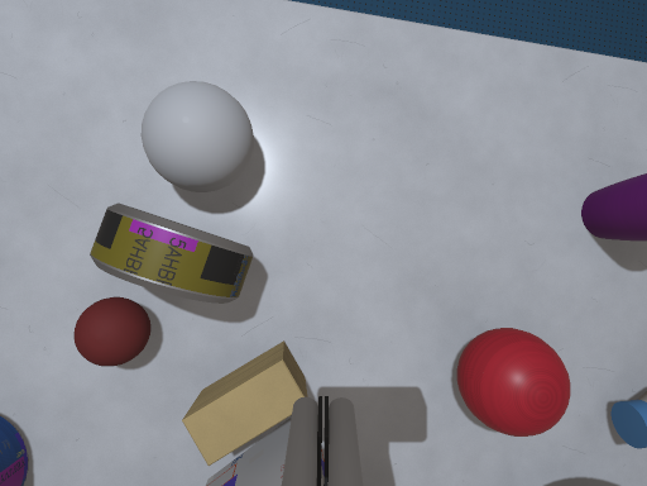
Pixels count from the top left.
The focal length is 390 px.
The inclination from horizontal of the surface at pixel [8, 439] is 90 deg.
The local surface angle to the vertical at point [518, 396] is 67 deg.
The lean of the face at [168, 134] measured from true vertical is 68 deg.
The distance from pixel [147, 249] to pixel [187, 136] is 6.6 centimeters.
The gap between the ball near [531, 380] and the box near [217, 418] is 10.0 centimeters.
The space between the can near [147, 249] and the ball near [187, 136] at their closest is 2.1 centimeters.
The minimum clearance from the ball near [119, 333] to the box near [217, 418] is 4.6 centimeters.
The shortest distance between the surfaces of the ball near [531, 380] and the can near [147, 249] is 15.1 centimeters.
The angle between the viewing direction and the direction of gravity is 5 deg.
